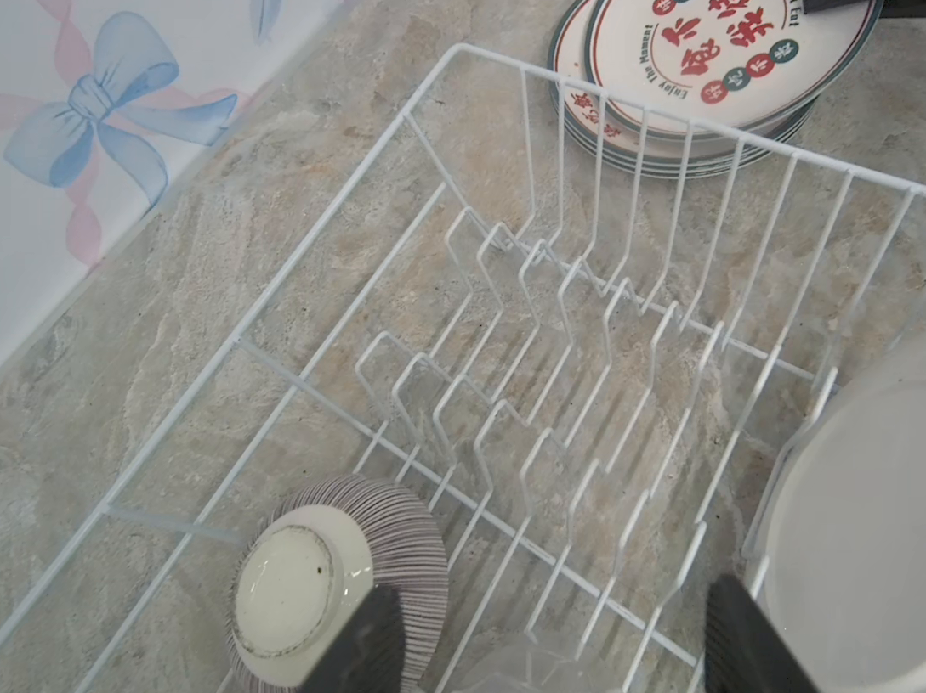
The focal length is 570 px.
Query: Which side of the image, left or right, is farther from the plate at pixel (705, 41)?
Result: Left
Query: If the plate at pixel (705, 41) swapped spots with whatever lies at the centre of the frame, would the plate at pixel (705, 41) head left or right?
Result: Left
